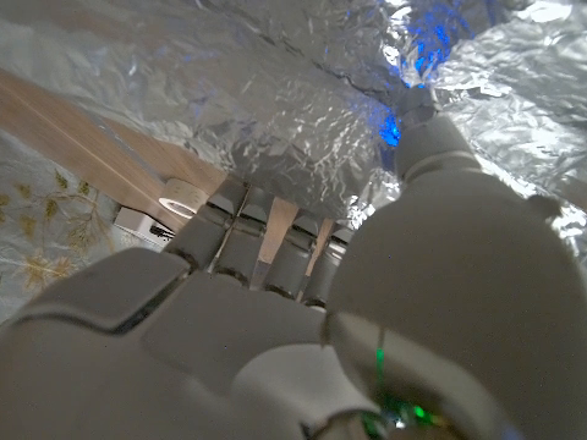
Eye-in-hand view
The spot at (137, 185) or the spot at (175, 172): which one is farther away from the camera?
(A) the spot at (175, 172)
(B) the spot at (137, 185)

B

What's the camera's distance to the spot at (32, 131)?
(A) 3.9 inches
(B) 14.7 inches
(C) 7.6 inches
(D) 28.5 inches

B

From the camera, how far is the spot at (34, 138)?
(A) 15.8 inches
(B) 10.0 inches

A

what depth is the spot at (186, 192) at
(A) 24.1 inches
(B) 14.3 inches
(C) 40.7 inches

B

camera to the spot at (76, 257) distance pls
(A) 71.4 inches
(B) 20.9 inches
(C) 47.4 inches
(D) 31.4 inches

B

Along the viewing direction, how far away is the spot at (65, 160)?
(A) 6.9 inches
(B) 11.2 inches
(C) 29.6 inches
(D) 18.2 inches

D

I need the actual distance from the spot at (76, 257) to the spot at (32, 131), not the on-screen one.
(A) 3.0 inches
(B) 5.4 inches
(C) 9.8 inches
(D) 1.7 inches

C

